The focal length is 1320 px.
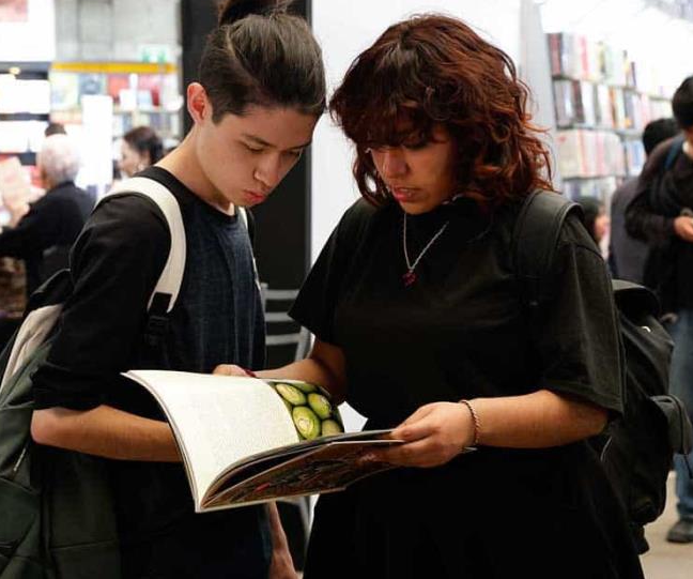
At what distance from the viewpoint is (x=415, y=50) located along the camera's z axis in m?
1.60

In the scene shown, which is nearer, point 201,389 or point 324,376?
point 201,389

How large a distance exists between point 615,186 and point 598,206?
2049mm

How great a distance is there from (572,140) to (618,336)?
6.43 m

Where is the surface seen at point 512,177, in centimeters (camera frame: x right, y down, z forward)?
(20, -14, 162)

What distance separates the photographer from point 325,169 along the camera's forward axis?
4.33 m

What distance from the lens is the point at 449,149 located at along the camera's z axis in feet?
5.31

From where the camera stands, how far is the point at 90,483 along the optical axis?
1.61 meters

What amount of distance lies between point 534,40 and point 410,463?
5.63 metres

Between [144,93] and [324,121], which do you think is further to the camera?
[144,93]

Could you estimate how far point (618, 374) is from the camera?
1.60m

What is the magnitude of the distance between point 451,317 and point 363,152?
0.26 metres

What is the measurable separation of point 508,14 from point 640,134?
153 inches

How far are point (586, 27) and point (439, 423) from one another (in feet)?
22.6

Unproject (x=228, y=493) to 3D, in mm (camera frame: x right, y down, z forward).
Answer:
(-127, 219, 1411)

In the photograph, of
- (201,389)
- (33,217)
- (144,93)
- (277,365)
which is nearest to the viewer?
(201,389)

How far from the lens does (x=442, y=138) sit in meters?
1.60

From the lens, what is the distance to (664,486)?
1981mm

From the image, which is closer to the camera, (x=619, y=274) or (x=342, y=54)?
(x=342, y=54)

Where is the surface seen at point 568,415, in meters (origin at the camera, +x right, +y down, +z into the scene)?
(0.26, 0.15, 1.57)

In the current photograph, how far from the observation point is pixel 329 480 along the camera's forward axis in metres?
1.59

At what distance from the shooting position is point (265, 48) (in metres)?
1.64

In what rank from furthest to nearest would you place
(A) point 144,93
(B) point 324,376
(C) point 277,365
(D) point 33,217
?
(A) point 144,93 > (D) point 33,217 > (C) point 277,365 > (B) point 324,376
